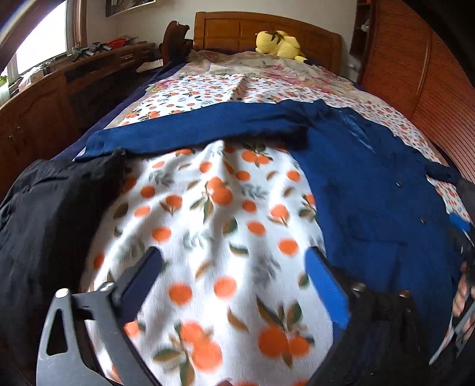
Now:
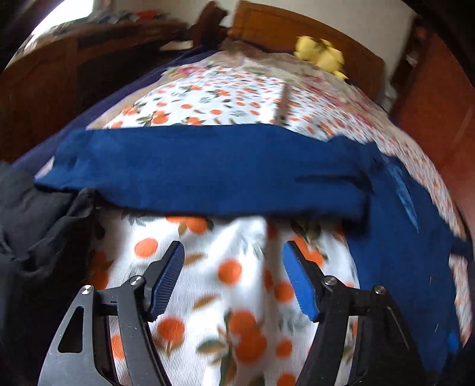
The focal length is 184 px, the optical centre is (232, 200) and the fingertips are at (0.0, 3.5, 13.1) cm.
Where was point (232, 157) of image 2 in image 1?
[202, 121]
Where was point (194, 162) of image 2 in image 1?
[180, 128]
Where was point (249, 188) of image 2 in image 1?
[213, 131]
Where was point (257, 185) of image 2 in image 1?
[217, 129]
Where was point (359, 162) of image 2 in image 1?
[303, 112]
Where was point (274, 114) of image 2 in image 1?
[230, 97]
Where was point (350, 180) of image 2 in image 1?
[284, 118]
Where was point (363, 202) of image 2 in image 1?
[296, 128]
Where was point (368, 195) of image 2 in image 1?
[306, 127]
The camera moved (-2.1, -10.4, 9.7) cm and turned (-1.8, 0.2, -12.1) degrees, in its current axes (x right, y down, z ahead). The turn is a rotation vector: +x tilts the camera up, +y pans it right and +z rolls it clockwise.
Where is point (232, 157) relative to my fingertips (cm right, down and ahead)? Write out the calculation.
In image 1: (202, 121)
Lens distortion: too large to triangulate
Estimated depth ≈ 18.5 cm
Right of the camera = (x − centre x) × depth / focal length = (232 − 232) × 18.5 / 184 = 0.0 cm
Down from the camera = (y − centre y) × depth / focal length = (157 − 200) × 18.5 / 184 = -4.3 cm
From the fingertips = (right, down, depth) − fingertips = (0.0, -4.3, 18.5) − (0.0, 3.5, 13.1) = (0.0, -7.8, 5.4) cm
Between the fingers? no
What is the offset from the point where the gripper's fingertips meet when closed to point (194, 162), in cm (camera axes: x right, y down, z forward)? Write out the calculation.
In image 1: (180, 128)
Lens distortion: too large to triangulate
Estimated depth ≈ 17.6 cm
Right of the camera = (x − centre x) × depth / focal length = (194 − 232) × 17.6 / 184 = -3.6 cm
Down from the camera = (y − centre y) × depth / focal length = (162 − 200) × 17.6 / 184 = -3.6 cm
From the fingertips = (right, down, depth) − fingertips = (-3.6, -3.6, 17.6) − (0.0, 3.5, 13.1) = (-3.6, -7.1, 4.5) cm
Between the fingers? no
